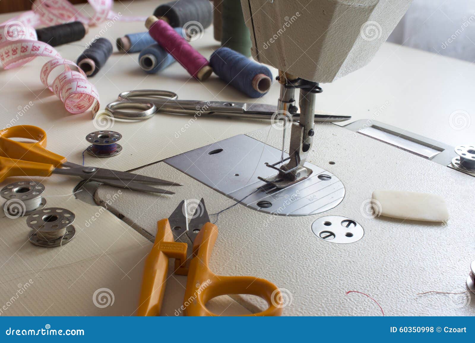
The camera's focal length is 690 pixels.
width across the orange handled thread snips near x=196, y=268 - 6.2 centimeters.
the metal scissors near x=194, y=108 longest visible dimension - 15.9 centimeters.
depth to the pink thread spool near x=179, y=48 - 53.8 centimeters.
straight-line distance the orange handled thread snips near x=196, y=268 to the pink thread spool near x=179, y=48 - 27.5 centimeters.
